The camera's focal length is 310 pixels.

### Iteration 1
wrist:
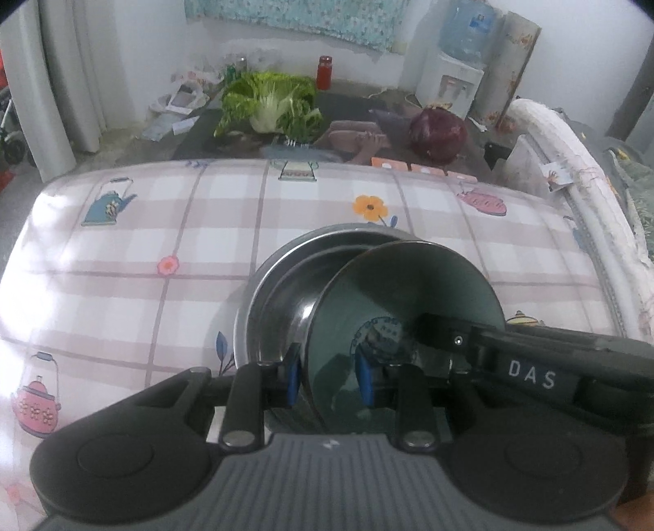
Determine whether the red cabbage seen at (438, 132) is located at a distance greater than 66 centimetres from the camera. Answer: No
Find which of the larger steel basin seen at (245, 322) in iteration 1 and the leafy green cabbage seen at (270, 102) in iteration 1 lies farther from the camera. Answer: leafy green cabbage

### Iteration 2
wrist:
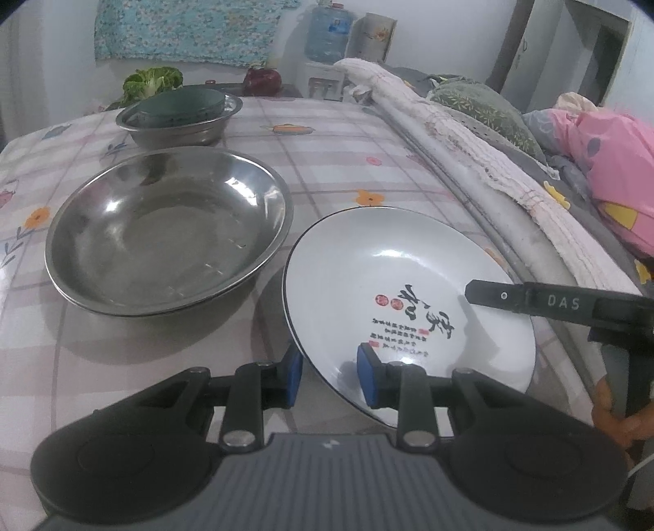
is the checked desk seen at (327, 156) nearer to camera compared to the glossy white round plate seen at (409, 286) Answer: No
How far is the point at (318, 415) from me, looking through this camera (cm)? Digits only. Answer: 15.8
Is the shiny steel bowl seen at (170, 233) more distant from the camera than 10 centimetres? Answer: Yes
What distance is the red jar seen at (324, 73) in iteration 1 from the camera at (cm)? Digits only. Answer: 141.6
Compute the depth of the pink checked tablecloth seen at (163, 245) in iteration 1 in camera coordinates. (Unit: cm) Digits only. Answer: 24.8

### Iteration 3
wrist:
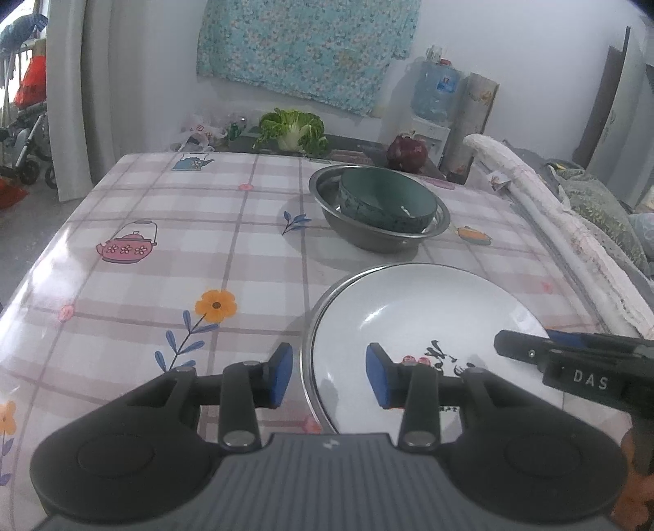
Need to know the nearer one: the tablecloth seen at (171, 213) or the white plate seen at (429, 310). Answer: white plate
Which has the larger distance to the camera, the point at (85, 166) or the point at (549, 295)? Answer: point at (85, 166)
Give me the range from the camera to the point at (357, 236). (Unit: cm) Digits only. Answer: 31.5
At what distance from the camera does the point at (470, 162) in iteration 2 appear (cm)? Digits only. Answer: 39.5

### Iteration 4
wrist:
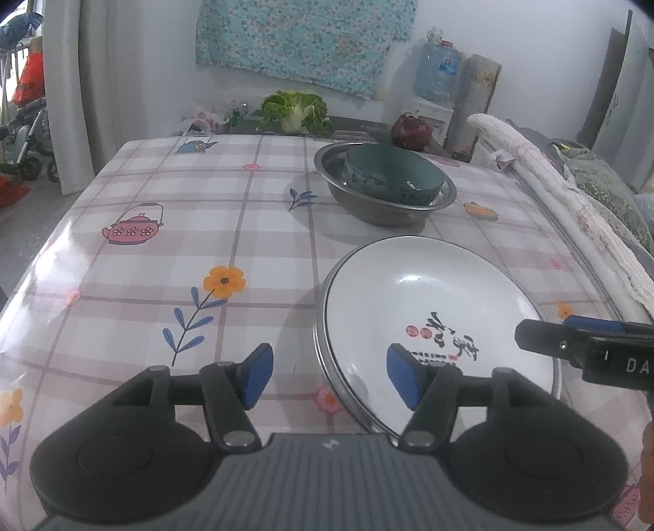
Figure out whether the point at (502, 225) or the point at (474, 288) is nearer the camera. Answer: point at (474, 288)
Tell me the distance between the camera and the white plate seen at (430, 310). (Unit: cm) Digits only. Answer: 23.8
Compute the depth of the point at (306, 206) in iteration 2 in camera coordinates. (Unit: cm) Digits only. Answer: 28.4
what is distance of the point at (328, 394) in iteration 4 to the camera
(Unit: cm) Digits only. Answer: 18.9
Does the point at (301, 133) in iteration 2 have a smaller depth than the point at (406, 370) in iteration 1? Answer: No
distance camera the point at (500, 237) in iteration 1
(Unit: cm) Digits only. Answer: 31.1
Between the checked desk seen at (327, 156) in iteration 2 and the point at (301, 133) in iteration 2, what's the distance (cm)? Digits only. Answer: 7.7
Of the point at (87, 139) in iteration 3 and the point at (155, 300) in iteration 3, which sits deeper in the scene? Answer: point at (87, 139) in iteration 3
